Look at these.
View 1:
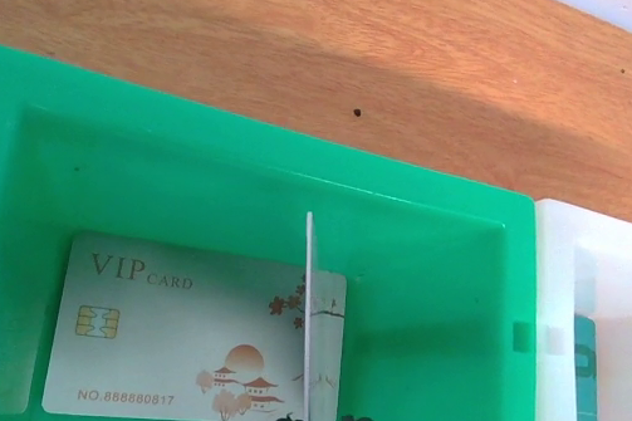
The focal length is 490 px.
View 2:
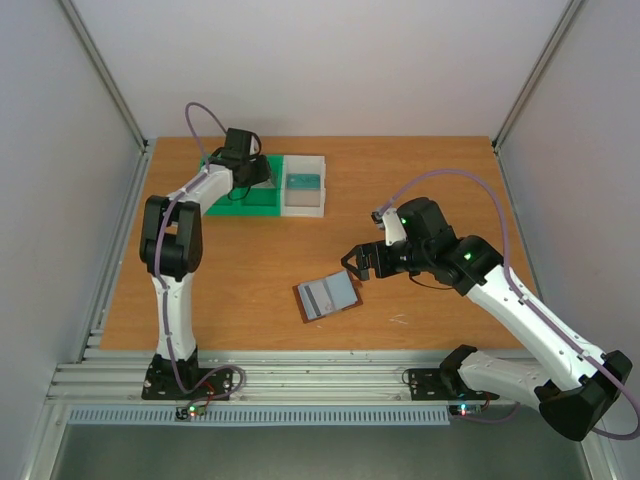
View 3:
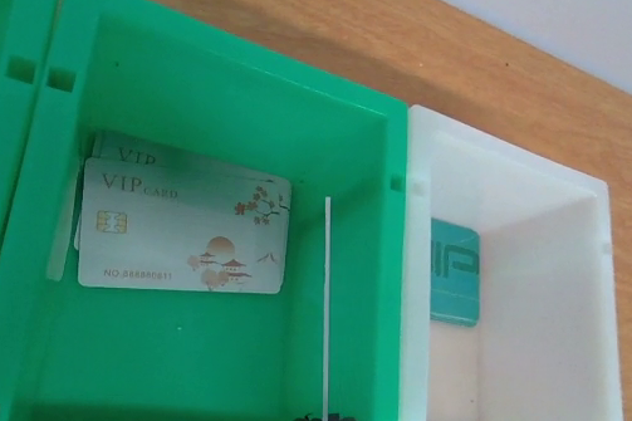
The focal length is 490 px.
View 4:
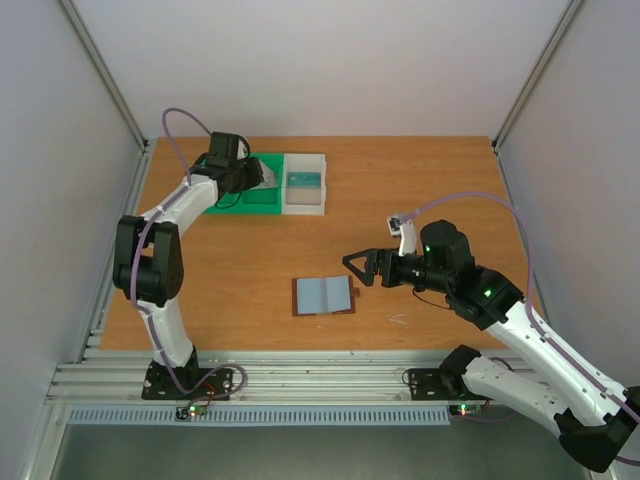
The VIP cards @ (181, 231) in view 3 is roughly 6.3 cm across.
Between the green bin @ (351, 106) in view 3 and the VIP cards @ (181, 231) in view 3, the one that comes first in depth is the green bin.
